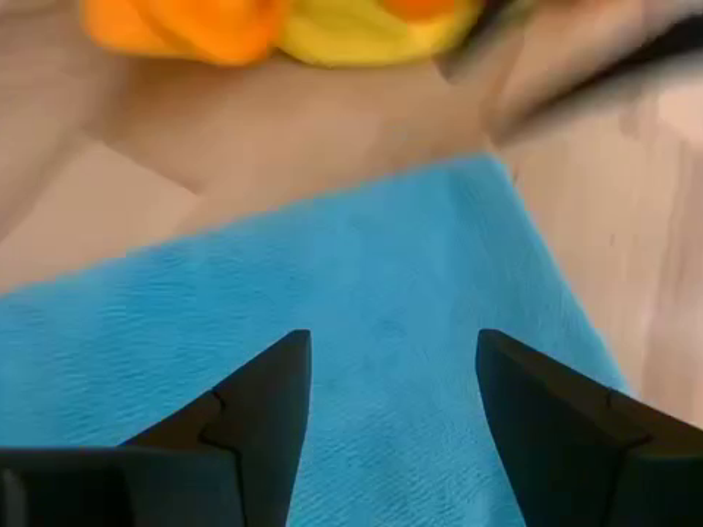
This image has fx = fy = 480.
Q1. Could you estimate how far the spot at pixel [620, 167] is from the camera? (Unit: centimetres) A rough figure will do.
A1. about 25cm

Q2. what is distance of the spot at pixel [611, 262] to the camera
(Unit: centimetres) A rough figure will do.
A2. about 23cm

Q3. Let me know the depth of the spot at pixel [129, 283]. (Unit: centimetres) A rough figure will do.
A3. about 14cm

